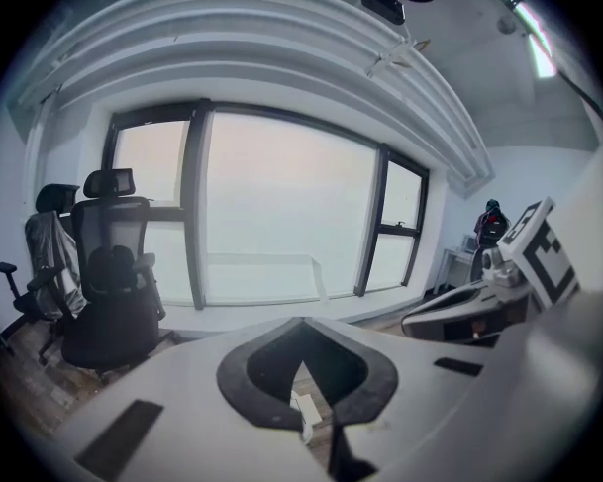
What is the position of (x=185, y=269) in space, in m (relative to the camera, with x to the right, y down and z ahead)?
(-1.005, 0.250, 1.089)

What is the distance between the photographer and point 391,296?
5.523 feet

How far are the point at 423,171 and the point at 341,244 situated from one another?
1.629m

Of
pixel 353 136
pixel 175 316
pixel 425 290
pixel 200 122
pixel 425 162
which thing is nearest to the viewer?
pixel 200 122

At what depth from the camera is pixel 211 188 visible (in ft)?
3.412

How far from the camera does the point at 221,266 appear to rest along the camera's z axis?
1.199 meters

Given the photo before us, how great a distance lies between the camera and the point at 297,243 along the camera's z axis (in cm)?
136.9

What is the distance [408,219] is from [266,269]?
74.96 inches

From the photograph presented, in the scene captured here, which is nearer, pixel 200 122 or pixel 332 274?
pixel 200 122

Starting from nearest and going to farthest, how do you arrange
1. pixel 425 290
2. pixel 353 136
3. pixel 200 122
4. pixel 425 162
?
pixel 200 122 → pixel 353 136 → pixel 425 162 → pixel 425 290

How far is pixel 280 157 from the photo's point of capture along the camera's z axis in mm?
1148

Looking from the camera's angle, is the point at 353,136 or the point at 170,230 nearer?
the point at 170,230

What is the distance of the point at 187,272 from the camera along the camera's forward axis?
109.9cm

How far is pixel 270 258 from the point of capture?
4.338 ft

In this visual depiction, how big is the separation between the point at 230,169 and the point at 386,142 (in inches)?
62.24

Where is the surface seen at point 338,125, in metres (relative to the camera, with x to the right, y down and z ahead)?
(0.347, -1.097, 1.178)

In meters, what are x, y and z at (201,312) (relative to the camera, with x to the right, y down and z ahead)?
(-0.872, 0.624, 1.082)

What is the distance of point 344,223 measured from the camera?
4.839ft

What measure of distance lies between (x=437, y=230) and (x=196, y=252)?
2.716 metres

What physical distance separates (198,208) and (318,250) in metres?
1.123

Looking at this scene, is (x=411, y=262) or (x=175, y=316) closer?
(x=175, y=316)

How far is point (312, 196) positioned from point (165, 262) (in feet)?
4.711

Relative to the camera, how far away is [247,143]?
1038mm
